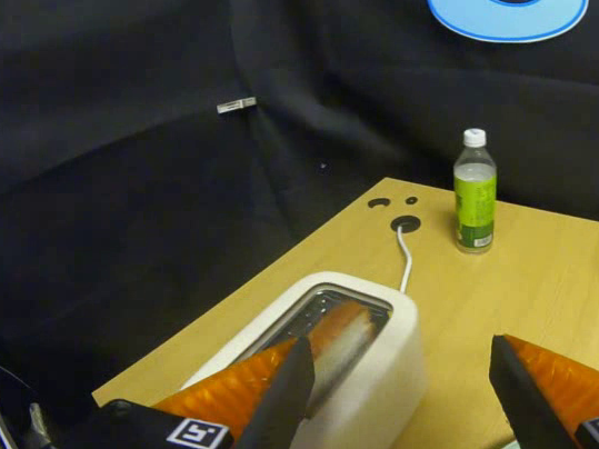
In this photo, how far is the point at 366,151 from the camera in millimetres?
843

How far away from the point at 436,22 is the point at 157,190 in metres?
0.701

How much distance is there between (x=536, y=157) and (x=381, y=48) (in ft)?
1.319

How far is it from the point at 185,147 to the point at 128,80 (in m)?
0.226

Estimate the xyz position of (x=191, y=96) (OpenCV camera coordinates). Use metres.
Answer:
(-0.267, -0.325, 0.776)

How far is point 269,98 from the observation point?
0.870 meters

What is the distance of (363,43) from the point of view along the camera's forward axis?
26.45 inches

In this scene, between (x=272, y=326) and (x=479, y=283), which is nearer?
(x=272, y=326)

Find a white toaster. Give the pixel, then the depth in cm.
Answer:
[350,390], 21.4 cm

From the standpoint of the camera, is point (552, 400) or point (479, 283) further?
point (479, 283)

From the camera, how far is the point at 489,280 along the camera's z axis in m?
0.471

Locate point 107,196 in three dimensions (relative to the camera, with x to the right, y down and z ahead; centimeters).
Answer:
(-42.7, -5.8, 71.5)

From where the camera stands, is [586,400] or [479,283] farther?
[479,283]

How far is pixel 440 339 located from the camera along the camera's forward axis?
412 mm

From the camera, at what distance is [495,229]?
0.567 meters

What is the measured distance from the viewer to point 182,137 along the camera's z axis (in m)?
0.794

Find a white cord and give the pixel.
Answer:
[406, 261]

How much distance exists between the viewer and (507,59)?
0.491 metres

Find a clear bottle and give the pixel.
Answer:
[475, 191]

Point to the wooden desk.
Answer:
(572, 307)

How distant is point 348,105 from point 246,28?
0.346 meters
